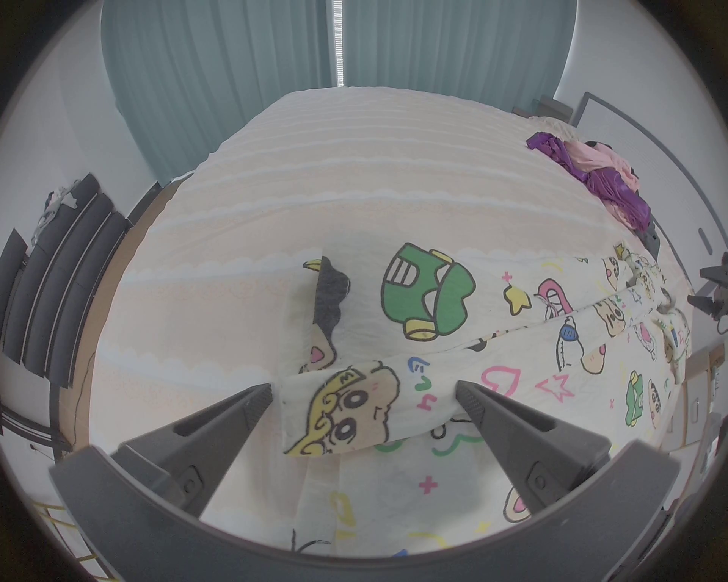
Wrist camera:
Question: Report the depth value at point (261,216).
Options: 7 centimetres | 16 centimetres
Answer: 16 centimetres

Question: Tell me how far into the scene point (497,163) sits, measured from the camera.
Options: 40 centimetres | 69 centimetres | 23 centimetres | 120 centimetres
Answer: 23 centimetres

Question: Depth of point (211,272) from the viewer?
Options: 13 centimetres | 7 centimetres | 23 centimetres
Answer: 13 centimetres

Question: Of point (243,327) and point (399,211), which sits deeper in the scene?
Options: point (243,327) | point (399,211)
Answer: point (399,211)

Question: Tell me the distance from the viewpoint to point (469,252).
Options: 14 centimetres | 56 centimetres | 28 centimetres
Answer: 14 centimetres

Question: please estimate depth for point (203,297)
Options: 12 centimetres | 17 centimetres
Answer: 12 centimetres

